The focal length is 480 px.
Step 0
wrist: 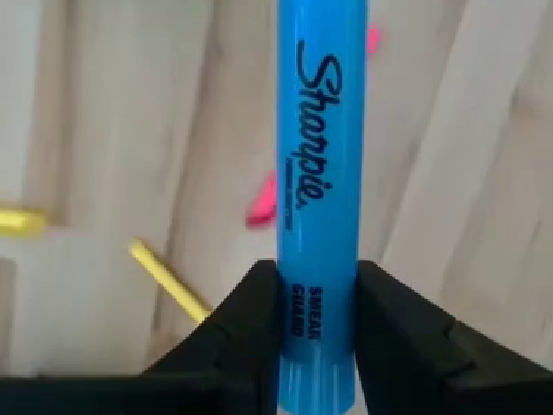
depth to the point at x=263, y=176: 0.297 meters.
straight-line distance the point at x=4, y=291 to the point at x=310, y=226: 0.295 meters.
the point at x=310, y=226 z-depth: 0.090 meters.
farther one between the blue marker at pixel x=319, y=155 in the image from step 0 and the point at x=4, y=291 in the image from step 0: The point at x=4, y=291 in the image from step 0.
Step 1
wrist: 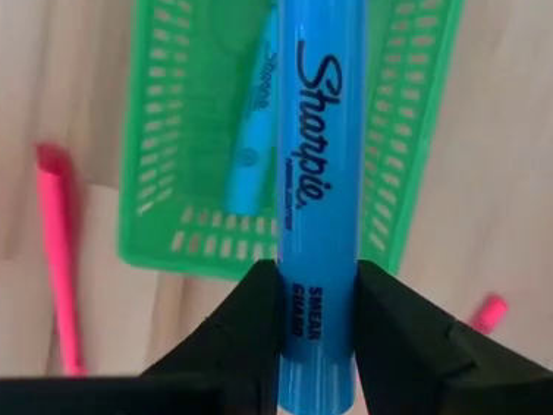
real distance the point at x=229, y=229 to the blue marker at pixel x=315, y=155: 0.138 meters.
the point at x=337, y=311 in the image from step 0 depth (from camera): 0.094 meters.
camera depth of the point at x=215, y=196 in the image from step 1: 0.240 meters.
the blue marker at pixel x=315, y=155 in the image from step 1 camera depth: 0.092 meters.
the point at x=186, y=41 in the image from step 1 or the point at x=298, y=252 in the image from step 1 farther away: The point at x=186, y=41 in the image from step 1.
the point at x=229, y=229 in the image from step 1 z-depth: 0.224 meters.
